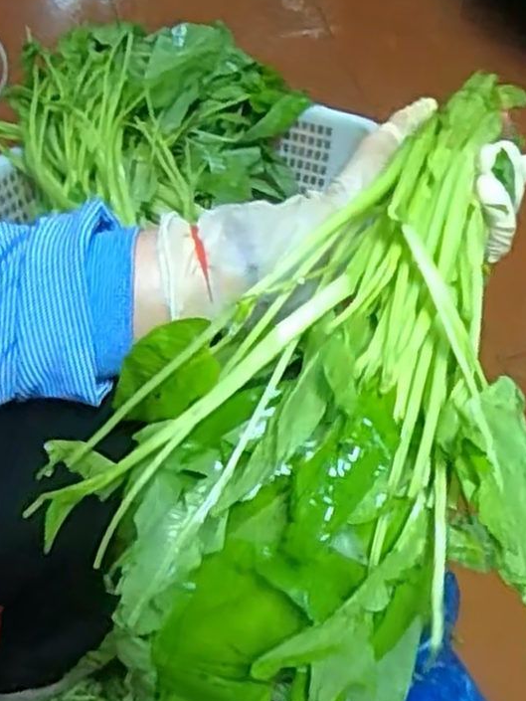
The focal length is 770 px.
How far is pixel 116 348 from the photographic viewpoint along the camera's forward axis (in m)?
0.34

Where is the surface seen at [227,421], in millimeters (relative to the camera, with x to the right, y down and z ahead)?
(-15, 29, 315)

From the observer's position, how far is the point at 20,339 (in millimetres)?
339

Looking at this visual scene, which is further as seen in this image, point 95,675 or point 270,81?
point 270,81

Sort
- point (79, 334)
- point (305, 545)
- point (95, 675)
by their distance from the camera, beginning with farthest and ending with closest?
point (95, 675)
point (79, 334)
point (305, 545)

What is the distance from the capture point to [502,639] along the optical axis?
2.296 feet

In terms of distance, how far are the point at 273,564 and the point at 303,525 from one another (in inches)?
1.06

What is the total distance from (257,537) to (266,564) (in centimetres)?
1.1

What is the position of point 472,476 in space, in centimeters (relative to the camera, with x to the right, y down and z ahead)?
(7.7, 4.6, 28.5)

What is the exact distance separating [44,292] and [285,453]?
13.9cm

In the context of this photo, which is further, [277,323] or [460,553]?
[460,553]

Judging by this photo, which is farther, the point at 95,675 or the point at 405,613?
the point at 95,675

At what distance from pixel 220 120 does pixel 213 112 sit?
0.038 feet

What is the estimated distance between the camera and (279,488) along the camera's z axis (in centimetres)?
29.3

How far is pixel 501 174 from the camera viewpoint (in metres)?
0.36

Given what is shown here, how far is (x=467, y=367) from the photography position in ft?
0.99

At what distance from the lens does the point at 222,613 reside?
1.017ft

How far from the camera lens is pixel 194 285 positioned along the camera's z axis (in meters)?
0.35

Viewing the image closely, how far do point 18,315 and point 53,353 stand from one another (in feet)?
0.07

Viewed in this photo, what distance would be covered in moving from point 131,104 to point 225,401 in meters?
0.50

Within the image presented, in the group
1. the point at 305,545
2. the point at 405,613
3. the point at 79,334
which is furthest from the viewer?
the point at 79,334

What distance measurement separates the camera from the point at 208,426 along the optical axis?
313 millimetres

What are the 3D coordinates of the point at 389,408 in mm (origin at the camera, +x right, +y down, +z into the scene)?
(47, 22, 288)
